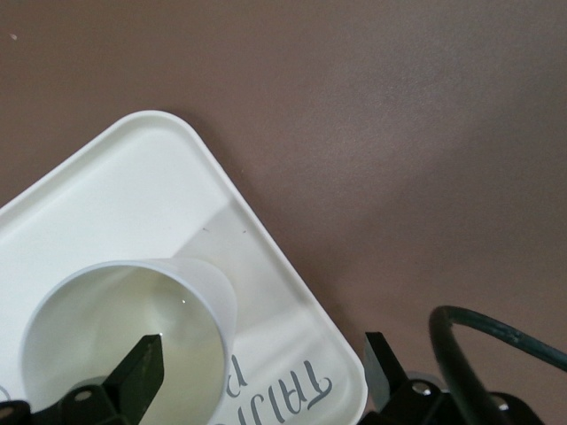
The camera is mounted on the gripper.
Operator: If the white cup were pushed to the right in the image, would it end up nearer the photo's centre? Return JSON.
Robot: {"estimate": "yes"}
Operator: If I push the tray seen at <144, 192> from its right side, will it move away from the centre or toward the centre of the photo? Return JSON.
Robot: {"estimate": "away from the centre"}
